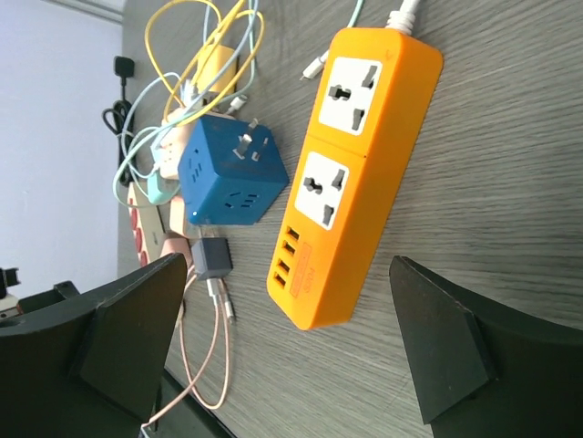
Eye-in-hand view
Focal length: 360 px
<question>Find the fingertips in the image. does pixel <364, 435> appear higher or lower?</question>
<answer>lower</answer>
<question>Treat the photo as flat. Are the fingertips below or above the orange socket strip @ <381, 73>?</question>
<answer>below</answer>
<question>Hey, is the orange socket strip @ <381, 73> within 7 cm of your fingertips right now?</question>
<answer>nope</answer>
